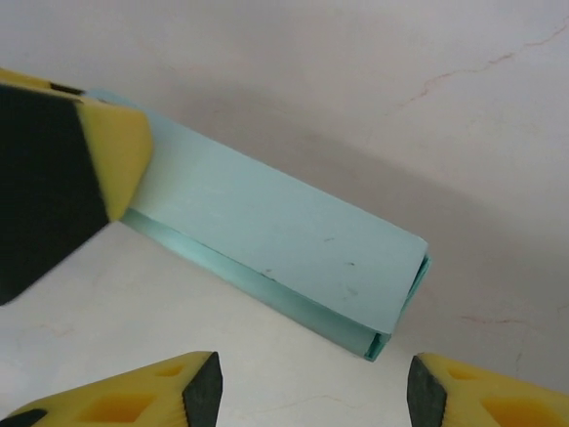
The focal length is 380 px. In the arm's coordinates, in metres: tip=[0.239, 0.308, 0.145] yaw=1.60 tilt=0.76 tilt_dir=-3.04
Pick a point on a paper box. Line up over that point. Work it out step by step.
Paper box: pixel (282, 239)
Spot straight below the gripper: (328, 358)
Error right in the image ≈ -0.013 m
Error up in the image ≈ 0.039 m
Image right, in the arm's axes = (cos(yaw), sin(yaw)) = (cos(1.60), sin(1.60)) = (-0.029, 1.000)
Image up, in the arm's axes = (-sin(yaw), cos(yaw)) = (-1.000, -0.029)
Move = error right * image right + error up * image up = -0.013 * (-0.029, 1.000) + 0.039 * (-1.000, -0.029) = (-0.039, -0.014) m
Goal = tip + move = (0.239, 0.308) + (-0.039, -0.014) = (0.200, 0.294) m
Length of the move = sqrt((-0.039)^2 + (-0.014)^2) = 0.041 m
Already lined up (within 0.02 m)? 0.041 >= 0.02, so no
